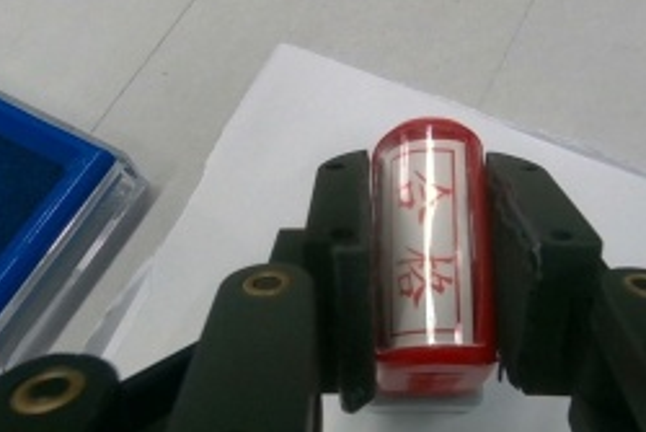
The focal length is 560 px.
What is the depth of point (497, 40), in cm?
16.2
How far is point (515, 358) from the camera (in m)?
0.092
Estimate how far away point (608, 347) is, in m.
0.075
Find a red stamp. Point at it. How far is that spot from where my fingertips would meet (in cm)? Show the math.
Where the fingertips would meet: at (412, 232), depth ~ 10.8 cm
Red stamp: at (427, 249), depth ~ 10.2 cm
Forward = object depth - fingertip depth = 10.2 - 10.8 = -0.6 cm
Right of the fingertips ~ 0.2 cm
Down from the fingertips ~ 0.3 cm
Straight-line distance = sqrt(forward**2 + right**2 + down**2) = sqrt((-0.6)**2 + 0.2**2 + 0.3**2) = 0.7 cm
